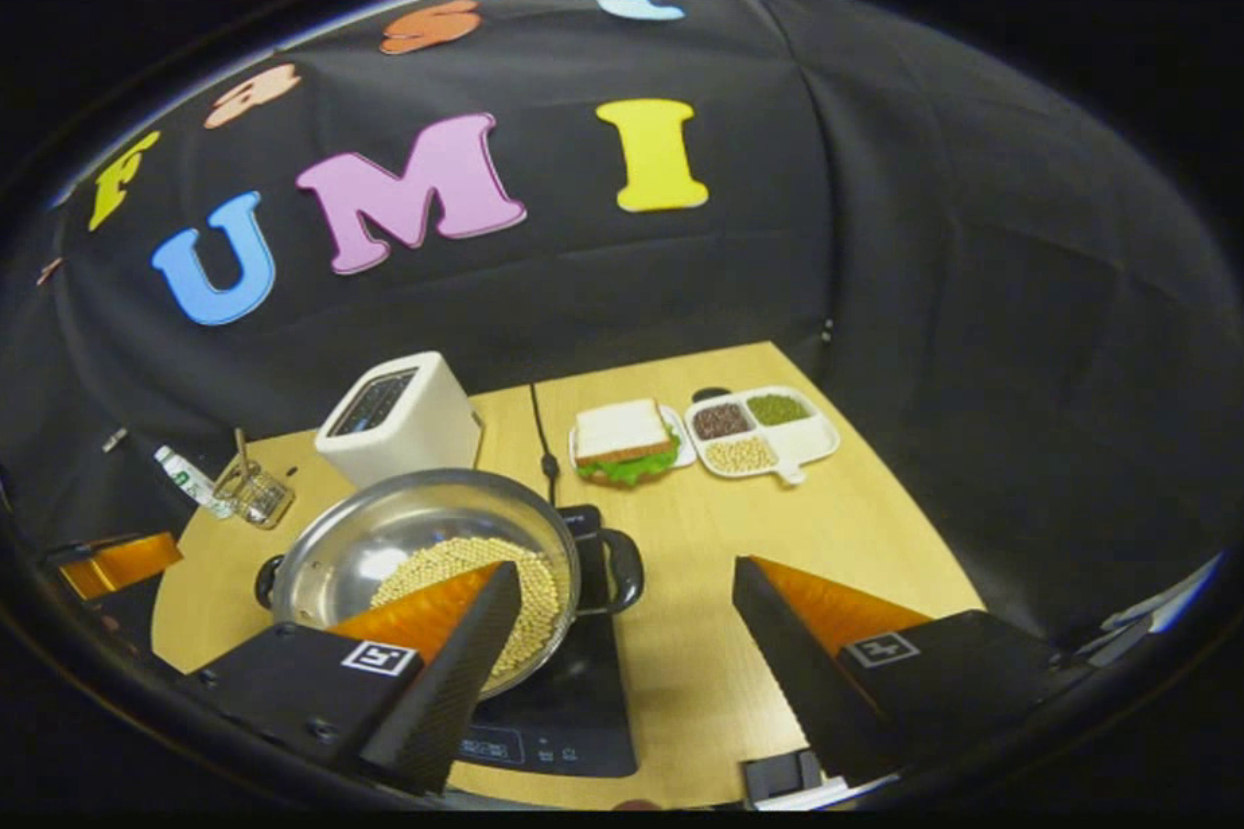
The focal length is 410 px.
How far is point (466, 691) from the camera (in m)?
0.078
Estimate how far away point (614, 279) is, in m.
0.588
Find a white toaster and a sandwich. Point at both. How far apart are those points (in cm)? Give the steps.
White toaster: at (399, 428), depth ~ 35.1 cm
Sandwich: at (626, 442), depth ~ 39.4 cm
Gap in the image plane ~ 22.0 cm
Depth gap = 39.4 - 35.1 = 4.3 cm
Distance = sqrt(gap in the image plane**2 + depth gap**2) = sqrt(22.0**2 + 4.3**2) = 22.4 cm
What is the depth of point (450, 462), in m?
0.436
